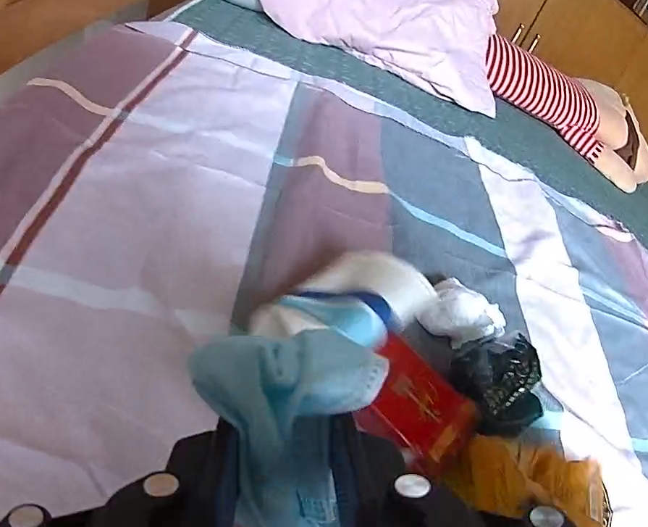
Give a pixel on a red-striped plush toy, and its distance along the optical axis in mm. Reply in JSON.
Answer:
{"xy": [549, 93], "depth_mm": 943}

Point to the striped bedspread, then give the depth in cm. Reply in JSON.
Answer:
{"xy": [48, 275], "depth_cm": 22.9}

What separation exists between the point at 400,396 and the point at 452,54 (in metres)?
0.708

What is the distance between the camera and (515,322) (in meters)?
0.380

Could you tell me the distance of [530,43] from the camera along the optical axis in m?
1.176

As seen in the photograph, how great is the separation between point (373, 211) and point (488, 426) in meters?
0.216

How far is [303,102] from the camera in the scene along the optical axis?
501 millimetres

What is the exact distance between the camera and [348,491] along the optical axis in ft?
0.261

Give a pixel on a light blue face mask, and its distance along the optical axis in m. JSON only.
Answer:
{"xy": [287, 376], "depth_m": 0.104}

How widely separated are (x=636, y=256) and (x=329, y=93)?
578mm

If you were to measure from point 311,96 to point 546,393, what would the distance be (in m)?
0.419

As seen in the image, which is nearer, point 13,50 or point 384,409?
point 384,409

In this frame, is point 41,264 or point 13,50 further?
point 13,50

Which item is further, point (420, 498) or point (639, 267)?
point (639, 267)

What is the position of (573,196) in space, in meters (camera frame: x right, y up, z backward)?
(0.460, 0.128, -0.721)

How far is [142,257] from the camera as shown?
0.267m

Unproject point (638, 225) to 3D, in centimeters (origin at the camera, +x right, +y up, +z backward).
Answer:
(71.8, 9.7, -82.8)

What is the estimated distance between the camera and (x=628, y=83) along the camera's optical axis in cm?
119.1

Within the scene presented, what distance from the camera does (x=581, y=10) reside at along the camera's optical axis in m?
1.068

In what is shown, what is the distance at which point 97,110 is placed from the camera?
0.352m
